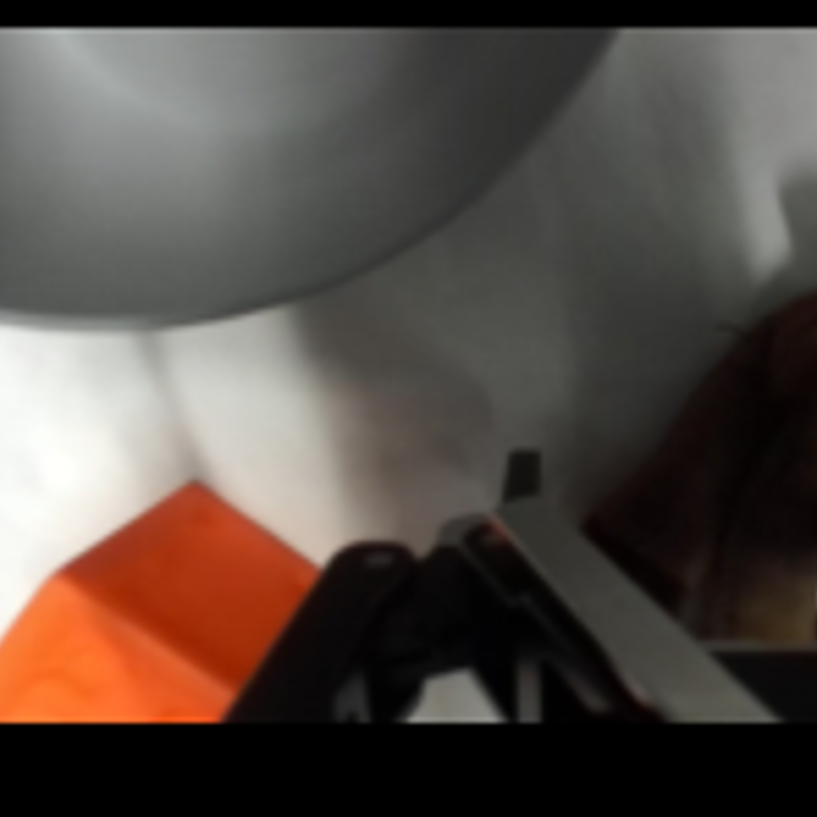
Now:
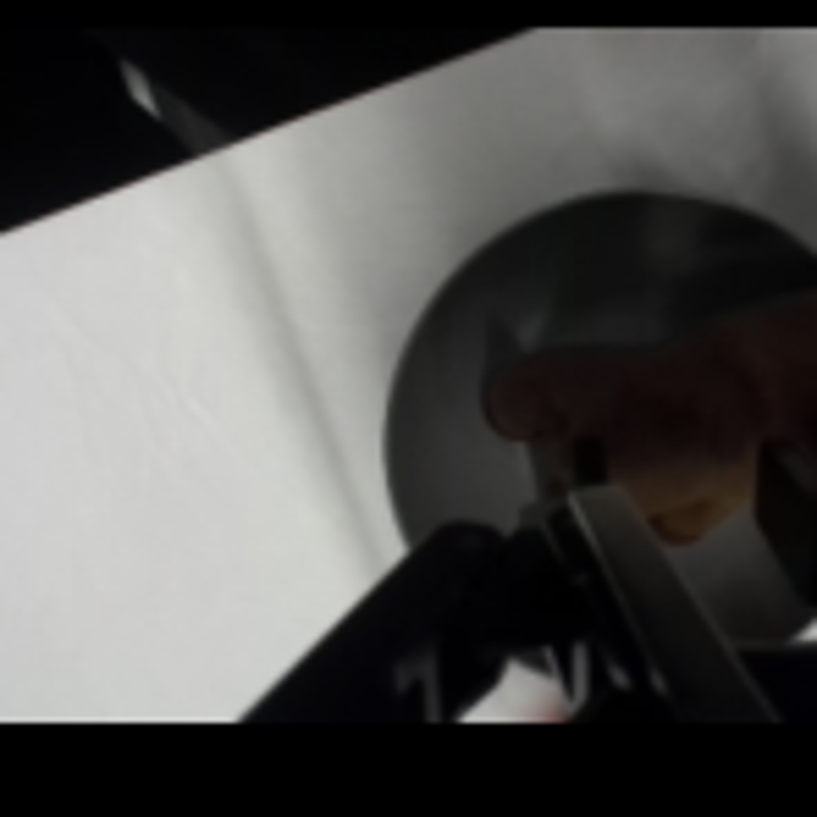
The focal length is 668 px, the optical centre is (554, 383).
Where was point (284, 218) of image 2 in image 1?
out of view
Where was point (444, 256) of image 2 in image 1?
out of view
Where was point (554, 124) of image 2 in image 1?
out of view
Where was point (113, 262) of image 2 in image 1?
out of view
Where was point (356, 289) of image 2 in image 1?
out of view
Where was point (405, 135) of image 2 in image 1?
out of view
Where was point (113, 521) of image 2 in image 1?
out of view
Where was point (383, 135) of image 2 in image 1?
out of view
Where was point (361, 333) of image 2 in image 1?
out of view
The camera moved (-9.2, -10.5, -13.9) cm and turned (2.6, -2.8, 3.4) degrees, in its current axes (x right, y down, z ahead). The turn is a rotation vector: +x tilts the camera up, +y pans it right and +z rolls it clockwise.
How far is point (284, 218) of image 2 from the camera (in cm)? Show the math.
Match in image 1: out of view, so can't triangulate
Estimated depth ≈ 27.9 cm
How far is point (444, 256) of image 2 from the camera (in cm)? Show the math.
Match in image 1: out of view, so can't triangulate
Estimated depth ≈ 28.2 cm
